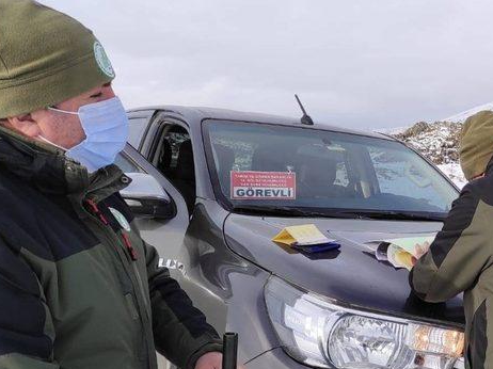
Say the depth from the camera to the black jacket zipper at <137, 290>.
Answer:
1.773 m
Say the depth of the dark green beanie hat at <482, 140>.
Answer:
2.402 m
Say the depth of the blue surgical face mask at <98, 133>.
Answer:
1.753 m
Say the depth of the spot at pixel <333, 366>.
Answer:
2.154 m
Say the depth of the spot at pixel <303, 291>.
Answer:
2.229 m
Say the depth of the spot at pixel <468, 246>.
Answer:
2.126 m
